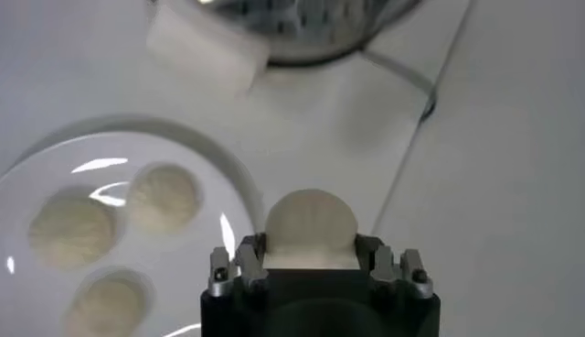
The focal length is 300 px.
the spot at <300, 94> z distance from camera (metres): 0.476
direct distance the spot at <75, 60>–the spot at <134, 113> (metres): 0.092
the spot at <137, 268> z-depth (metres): 0.410
